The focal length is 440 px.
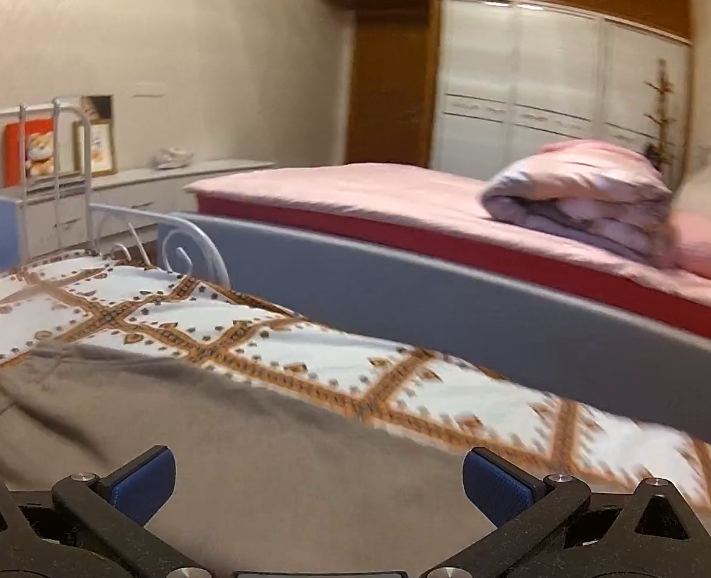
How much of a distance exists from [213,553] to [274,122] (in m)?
3.720

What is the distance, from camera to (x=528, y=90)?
10.342 feet

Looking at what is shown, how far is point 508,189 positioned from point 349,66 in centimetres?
356.7

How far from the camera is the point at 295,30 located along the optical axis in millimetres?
3437

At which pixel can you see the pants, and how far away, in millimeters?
(213,444), 347 millimeters

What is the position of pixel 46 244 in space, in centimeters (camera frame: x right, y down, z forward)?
(-138.3, -24.7, 165.7)

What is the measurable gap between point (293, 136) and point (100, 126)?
1984mm

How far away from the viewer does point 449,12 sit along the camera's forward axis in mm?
3217

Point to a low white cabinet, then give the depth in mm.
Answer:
(129, 188), 2055 mm

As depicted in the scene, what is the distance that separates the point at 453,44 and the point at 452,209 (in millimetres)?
2792

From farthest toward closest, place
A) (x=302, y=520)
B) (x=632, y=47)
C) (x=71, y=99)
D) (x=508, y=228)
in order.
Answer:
(x=632, y=47) > (x=71, y=99) > (x=508, y=228) > (x=302, y=520)

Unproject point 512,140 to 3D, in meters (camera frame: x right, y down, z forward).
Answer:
(1.277, -1.231, 3.328)

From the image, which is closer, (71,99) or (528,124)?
(71,99)

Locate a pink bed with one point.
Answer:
(379, 194)

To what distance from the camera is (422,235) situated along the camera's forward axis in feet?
3.491

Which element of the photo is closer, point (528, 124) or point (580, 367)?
point (580, 367)

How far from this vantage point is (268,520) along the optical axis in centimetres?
27.8

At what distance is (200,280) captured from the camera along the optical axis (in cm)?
70.2

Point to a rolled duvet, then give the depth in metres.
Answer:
(581, 194), 0.996 metres

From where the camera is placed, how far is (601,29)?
270.1 centimetres

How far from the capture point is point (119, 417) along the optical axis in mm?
356
